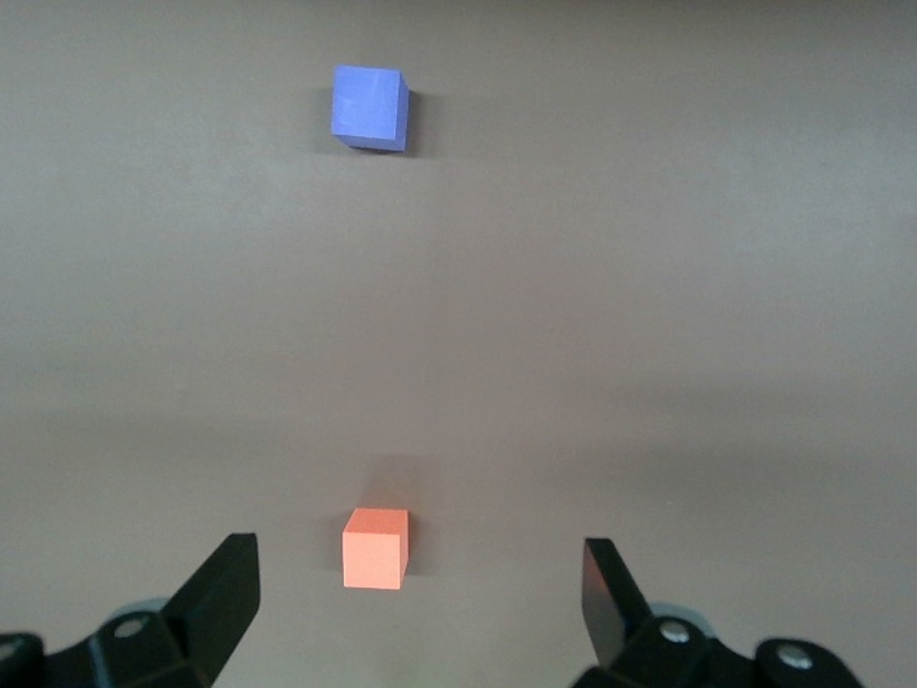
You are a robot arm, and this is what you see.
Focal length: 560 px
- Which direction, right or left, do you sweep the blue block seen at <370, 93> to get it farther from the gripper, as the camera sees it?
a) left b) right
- a
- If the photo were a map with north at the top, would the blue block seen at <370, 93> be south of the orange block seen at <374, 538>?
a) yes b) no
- b
